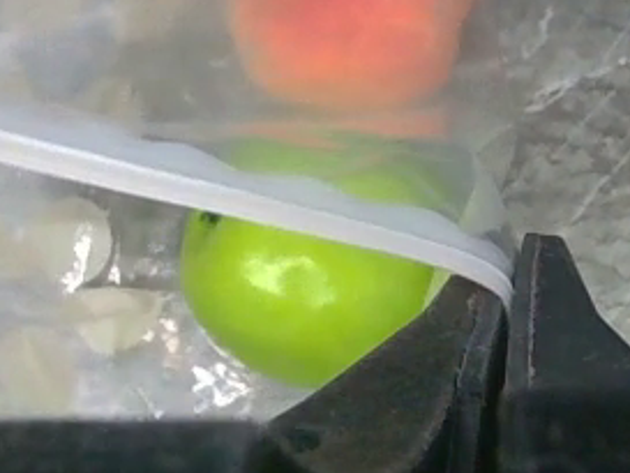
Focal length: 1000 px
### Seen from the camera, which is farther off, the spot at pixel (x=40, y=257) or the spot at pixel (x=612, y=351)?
Probably the spot at pixel (x=40, y=257).

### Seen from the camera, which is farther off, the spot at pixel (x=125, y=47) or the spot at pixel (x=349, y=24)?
Probably the spot at pixel (x=125, y=47).

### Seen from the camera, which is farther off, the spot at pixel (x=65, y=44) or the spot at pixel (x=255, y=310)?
Probably the spot at pixel (x=65, y=44).

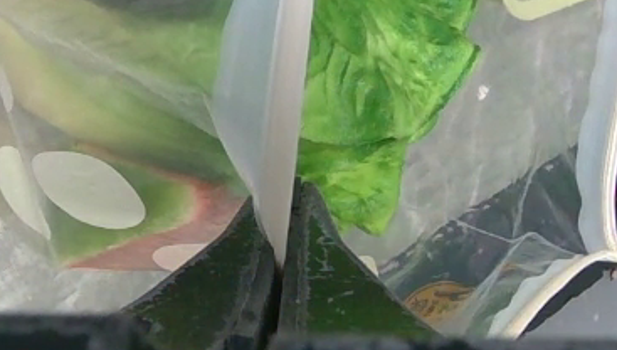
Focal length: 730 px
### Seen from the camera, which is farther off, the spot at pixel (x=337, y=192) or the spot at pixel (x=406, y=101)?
Probably the spot at pixel (x=337, y=192).

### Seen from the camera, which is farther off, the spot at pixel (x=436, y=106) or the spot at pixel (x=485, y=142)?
Probably the spot at pixel (x=485, y=142).

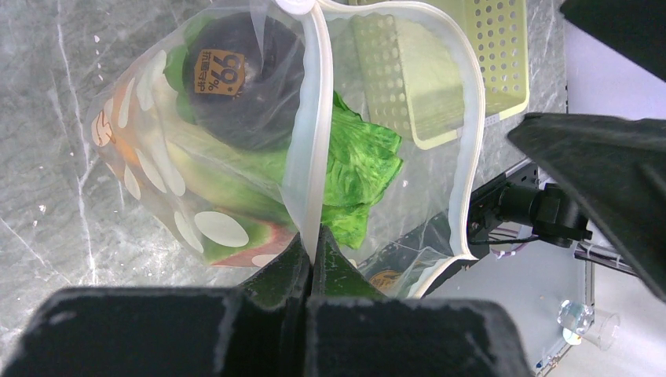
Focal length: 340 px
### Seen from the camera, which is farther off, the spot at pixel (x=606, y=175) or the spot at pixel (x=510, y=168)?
Probably the spot at pixel (x=510, y=168).

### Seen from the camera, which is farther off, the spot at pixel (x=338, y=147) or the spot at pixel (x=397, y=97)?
Probably the spot at pixel (x=397, y=97).

